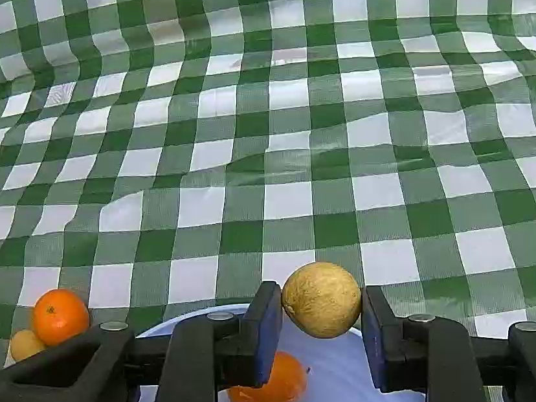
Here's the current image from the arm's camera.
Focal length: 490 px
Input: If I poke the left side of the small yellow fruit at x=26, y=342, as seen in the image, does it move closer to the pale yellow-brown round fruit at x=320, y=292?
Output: yes
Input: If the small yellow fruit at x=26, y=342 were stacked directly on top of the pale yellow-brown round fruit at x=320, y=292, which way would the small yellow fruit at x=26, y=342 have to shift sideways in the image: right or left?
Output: right
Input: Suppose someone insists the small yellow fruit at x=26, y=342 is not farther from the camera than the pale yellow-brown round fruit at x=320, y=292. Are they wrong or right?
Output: wrong
